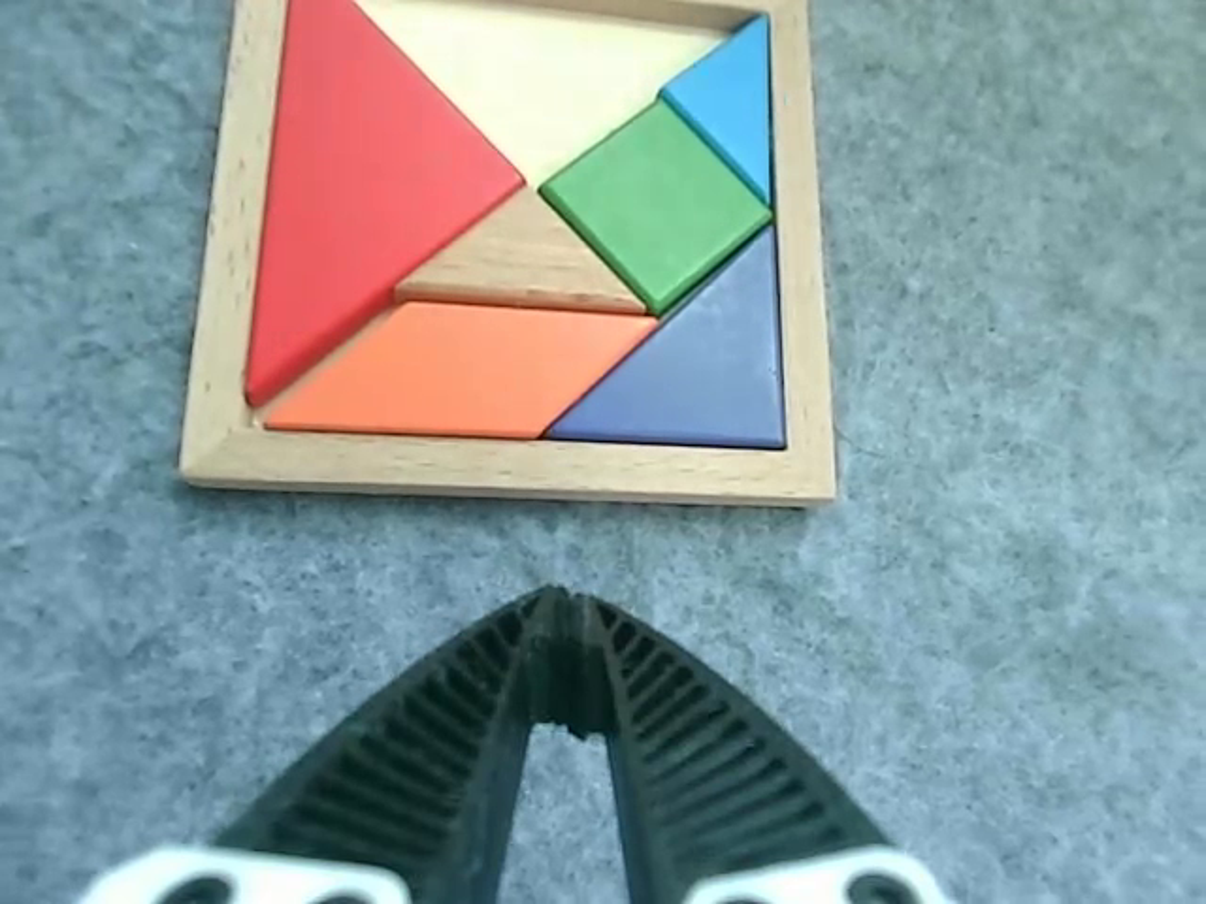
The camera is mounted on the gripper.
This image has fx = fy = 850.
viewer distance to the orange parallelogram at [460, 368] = 6 inches
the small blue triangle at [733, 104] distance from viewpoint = 7 inches
